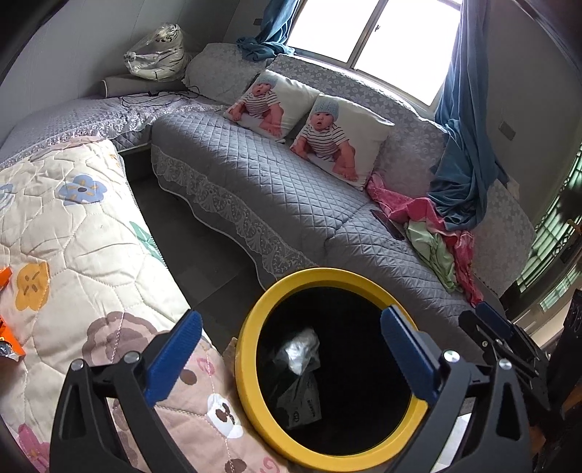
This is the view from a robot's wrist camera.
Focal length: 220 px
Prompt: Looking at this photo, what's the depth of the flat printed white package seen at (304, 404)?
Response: around 36.0 centimetres

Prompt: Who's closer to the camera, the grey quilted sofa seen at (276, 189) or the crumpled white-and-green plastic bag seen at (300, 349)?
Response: the crumpled white-and-green plastic bag

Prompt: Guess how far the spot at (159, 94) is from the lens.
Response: around 107.6 centimetres

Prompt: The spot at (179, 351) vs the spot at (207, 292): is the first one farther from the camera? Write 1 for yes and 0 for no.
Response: 0

